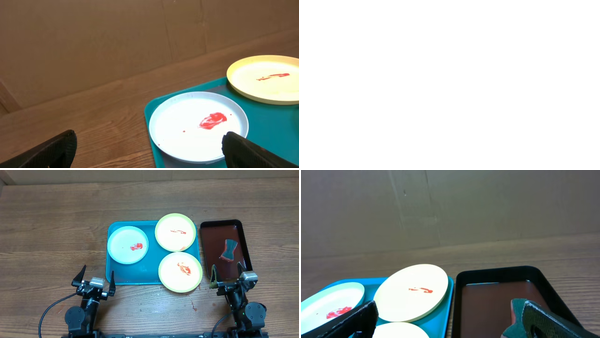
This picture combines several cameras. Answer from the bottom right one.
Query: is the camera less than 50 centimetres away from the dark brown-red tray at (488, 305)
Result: yes
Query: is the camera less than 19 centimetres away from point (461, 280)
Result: no
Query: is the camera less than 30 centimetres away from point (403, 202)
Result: no
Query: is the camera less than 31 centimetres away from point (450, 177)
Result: no
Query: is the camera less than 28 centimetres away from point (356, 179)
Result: no
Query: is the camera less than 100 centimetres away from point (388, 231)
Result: yes
